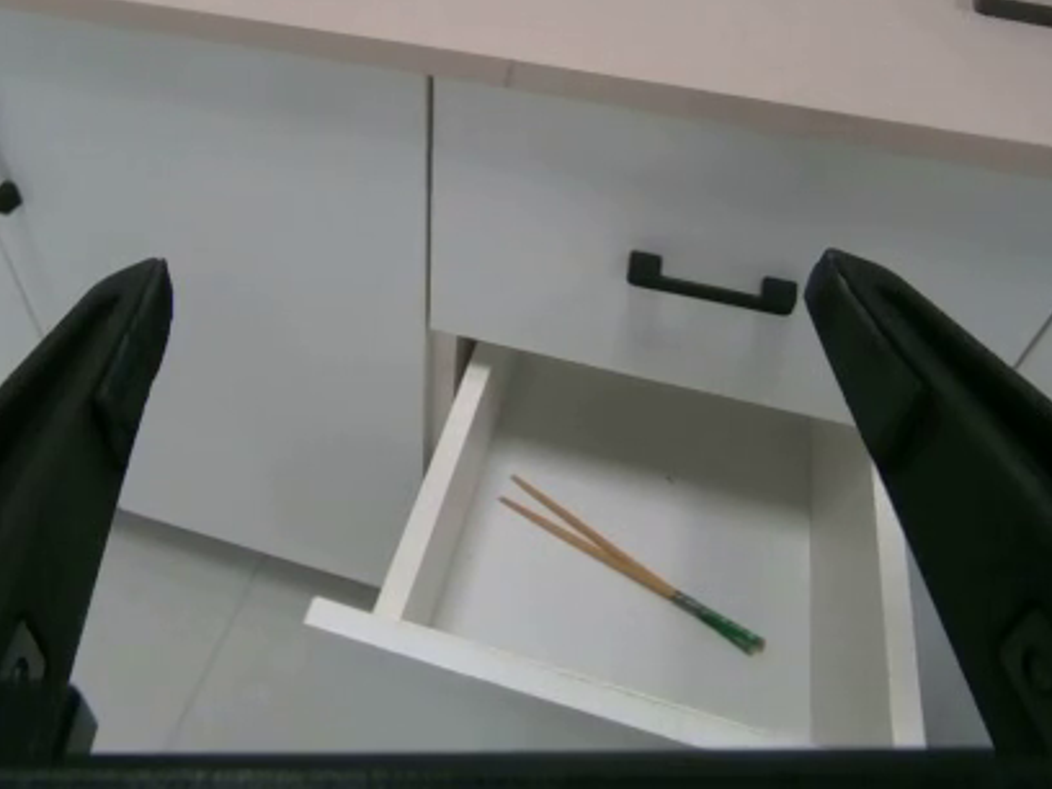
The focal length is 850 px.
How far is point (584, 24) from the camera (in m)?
0.492
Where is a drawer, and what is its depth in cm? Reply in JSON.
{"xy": [733, 491], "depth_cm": 75.0}
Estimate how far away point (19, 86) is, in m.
0.592
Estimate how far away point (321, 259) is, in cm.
61.9
